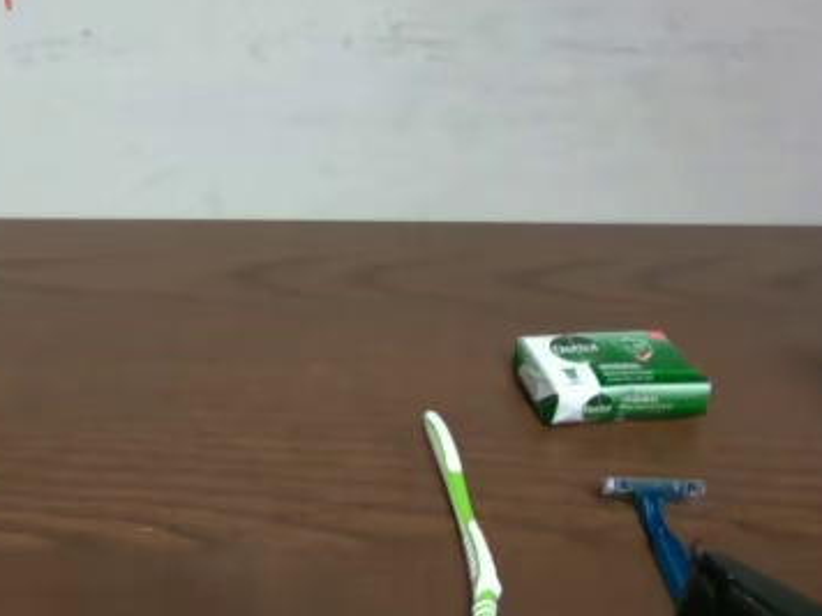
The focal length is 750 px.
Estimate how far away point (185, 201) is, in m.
0.61
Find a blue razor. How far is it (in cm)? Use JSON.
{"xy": [652, 490], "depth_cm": 33.8}
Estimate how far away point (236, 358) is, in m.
0.44
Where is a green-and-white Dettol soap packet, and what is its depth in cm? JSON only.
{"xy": [601, 377], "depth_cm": 38.3}
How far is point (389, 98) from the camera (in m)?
0.56
